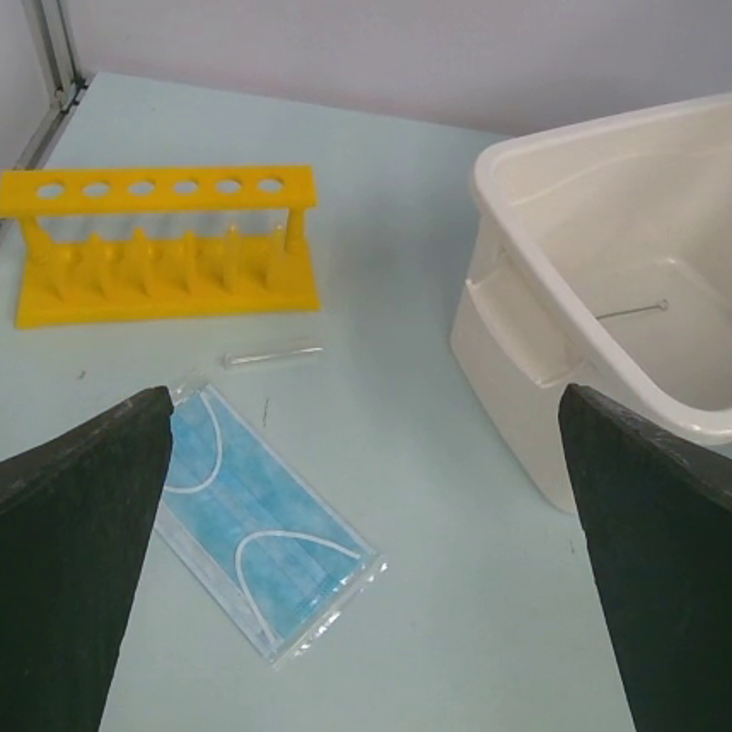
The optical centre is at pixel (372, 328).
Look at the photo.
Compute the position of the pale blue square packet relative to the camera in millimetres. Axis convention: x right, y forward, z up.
-59, 432, -153
